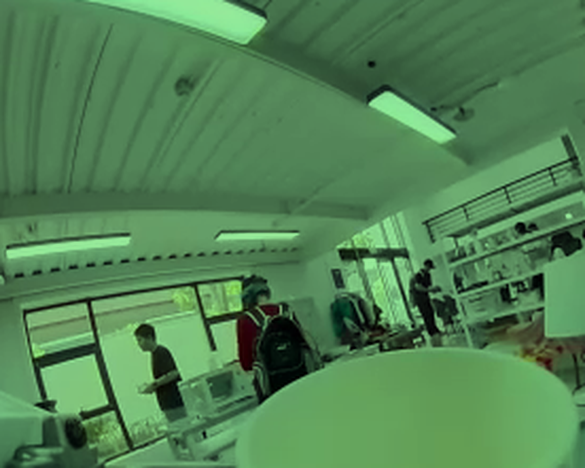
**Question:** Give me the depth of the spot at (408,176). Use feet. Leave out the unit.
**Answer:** 14.0

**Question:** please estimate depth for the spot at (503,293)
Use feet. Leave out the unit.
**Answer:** 11.0

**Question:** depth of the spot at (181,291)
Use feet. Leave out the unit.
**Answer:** 17.4

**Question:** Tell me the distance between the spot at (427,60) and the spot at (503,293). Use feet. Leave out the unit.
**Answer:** 9.2

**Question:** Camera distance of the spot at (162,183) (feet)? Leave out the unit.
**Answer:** 11.2

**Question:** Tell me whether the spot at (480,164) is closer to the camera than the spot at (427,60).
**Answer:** no

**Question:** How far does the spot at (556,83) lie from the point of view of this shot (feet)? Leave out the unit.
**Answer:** 8.7

